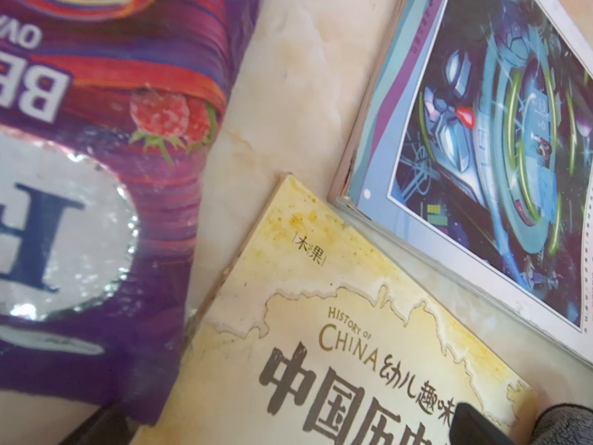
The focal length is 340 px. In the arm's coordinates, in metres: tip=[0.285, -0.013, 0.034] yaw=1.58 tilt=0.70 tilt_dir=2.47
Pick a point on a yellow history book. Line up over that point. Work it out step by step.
Yellow history book: pixel (299, 434)
Spot straight below the gripper: (256, 387)
Error right in the image ≈ 0.016 m
Error up in the image ≈ -0.018 m
Image right, in the arm's axes = (cos(yaw), sin(yaw)) = (cos(1.58), sin(1.58)) = (-0.009, 1.000)
Image up, in the arm's axes = (-sin(yaw), cos(yaw)) = (-1.000, -0.009)
Move = error right · image right + error up · image up = 0.016 · (-0.009, 1.000) + (-0.018) · (-1.000, -0.009) = (0.018, 0.016) m
Goal = tip + move = (0.285, -0.013) + (0.018, 0.016) = (0.303, 0.003) m
Distance to move = √(0.018² + 0.016²) = 0.024 m
Lined up already (within 0.02 m)? 0.024 ≥ 0.02, so no
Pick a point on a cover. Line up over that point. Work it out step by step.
Cover: pixel (499, 163)
Spot straight below the gripper: (256, 387)
Error right in the image ≈ 0.136 m
Error up in the image ≈ 0.087 m
Image right, in the arm's axes = (cos(yaw), sin(yaw)) = (cos(1.58), sin(1.58)) = (-0.009, 1.000)
Image up, in the arm's axes = (-sin(yaw), cos(yaw)) = (-1.000, -0.009)
Move = error right · image right + error up · image up = 0.136 · (-0.009, 1.000) + 0.087 · (-1.000, -0.009) = (-0.088, 0.135) m
Goal = tip + move = (0.285, -0.013) + (-0.088, 0.135) = (0.197, 0.122) m
Distance to move = √((-0.088)² + 0.135²) = 0.161 m
Lined up already (within 0.02 m)? 0.161 ≥ 0.02, so no
